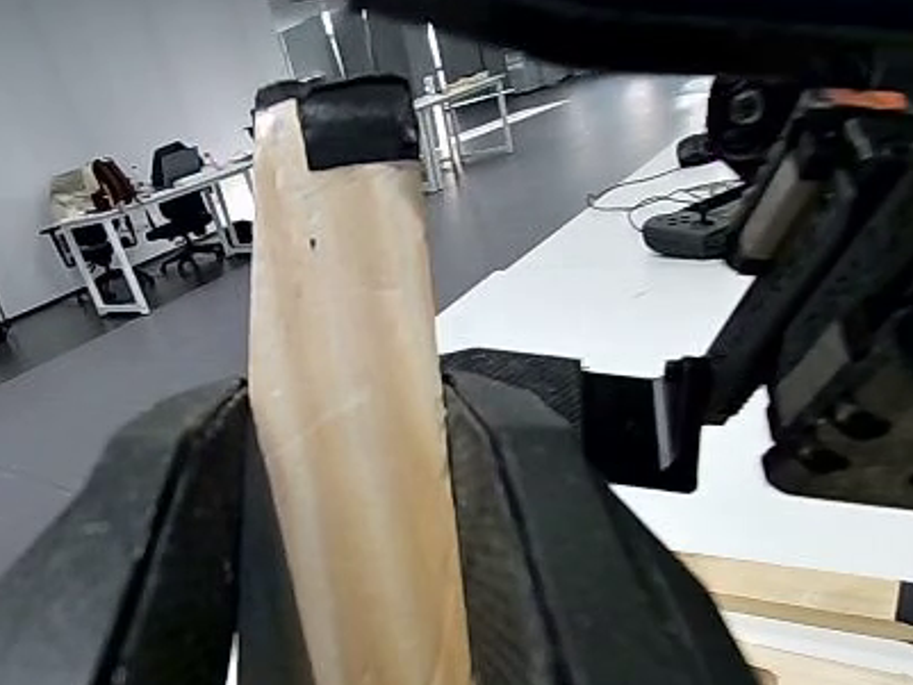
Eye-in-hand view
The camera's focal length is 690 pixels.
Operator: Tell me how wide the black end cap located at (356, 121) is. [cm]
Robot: 1.7 cm
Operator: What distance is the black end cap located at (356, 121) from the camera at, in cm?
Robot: 10.1 cm
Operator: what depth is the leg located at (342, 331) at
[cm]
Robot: 9.5 cm
